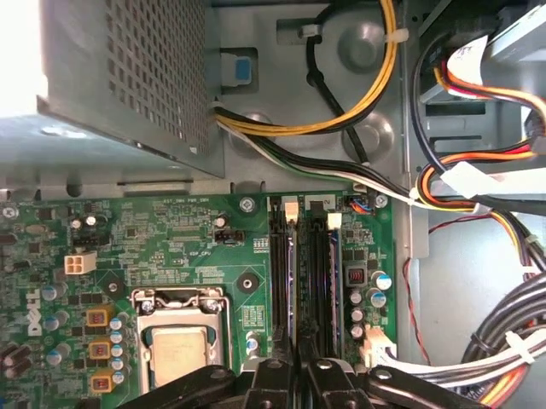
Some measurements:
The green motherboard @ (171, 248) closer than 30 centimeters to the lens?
yep
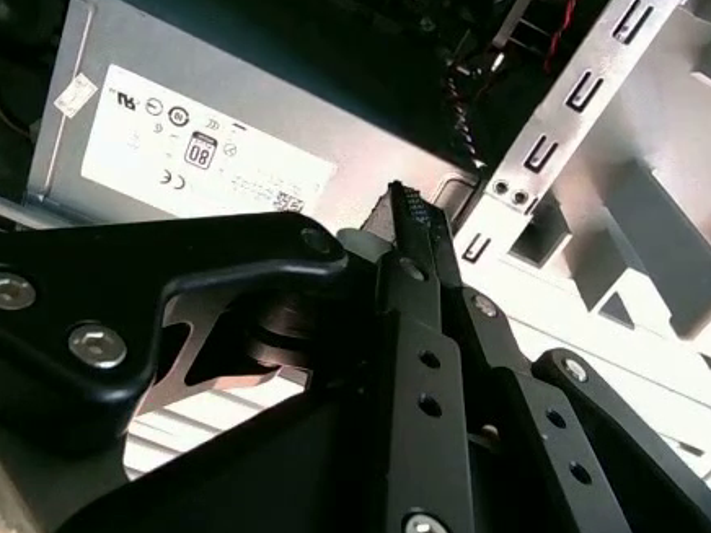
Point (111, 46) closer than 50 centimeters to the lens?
yep
